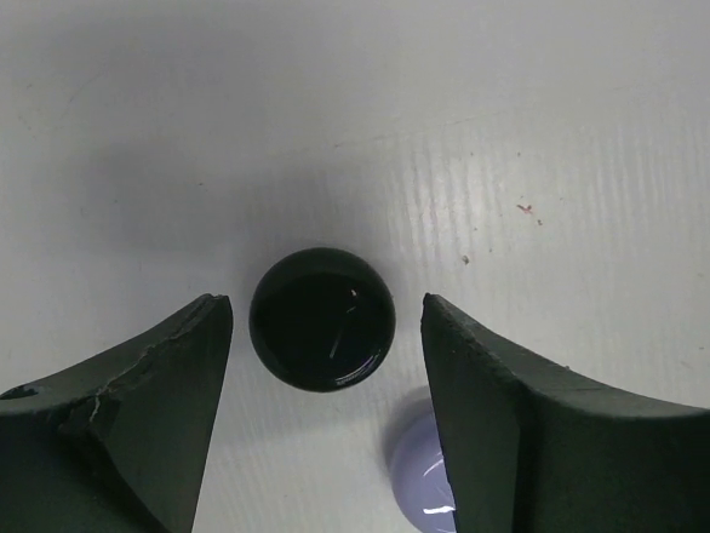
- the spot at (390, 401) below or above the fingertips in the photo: Below
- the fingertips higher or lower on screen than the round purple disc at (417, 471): Higher
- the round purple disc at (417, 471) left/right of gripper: Right
